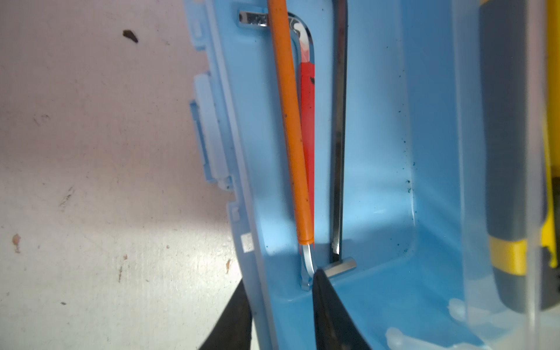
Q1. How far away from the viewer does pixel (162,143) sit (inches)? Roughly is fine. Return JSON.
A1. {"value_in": 5}

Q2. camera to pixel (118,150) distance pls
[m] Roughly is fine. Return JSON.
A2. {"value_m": 0.12}

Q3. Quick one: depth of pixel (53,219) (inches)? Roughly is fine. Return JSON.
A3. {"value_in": 5}

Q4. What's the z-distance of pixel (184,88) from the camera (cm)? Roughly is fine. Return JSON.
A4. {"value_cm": 13}

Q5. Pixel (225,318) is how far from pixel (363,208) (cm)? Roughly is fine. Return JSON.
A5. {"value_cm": 13}

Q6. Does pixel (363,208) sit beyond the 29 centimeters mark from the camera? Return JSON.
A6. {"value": false}

